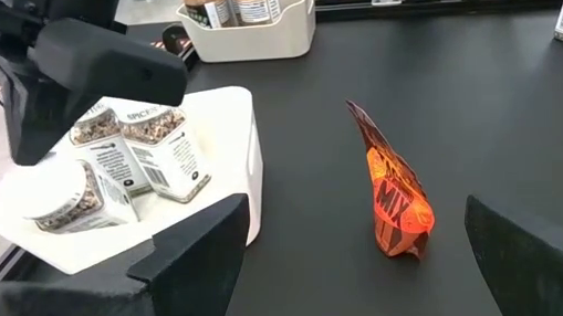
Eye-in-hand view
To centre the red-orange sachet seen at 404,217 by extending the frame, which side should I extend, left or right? Right.
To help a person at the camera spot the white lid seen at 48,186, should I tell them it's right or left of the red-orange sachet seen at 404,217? Left.
